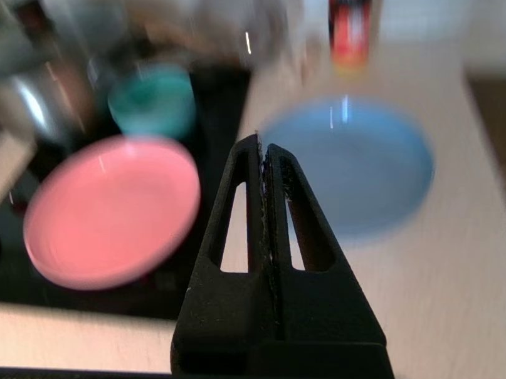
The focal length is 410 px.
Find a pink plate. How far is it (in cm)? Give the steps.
Position in the image: (111, 213)
Endpoints: (30, 259), (195, 165)
Span in the image = sqrt((195 - 30)^2 + (259 - 165)^2) = 190 px
Real span ≈ 20.1 cm
Distance = focal length * real span / span in the image = 410 * 20.1 / 190 = 43.4 cm
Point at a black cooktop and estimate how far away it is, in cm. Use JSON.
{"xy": [8, 282], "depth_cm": 44.7}
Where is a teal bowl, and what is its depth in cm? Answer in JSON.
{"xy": [150, 101], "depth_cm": 58.5}
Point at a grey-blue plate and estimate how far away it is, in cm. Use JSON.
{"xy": [357, 145], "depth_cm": 47.7}
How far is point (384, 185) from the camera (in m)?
0.430
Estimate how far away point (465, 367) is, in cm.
30.2
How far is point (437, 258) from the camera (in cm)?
36.7
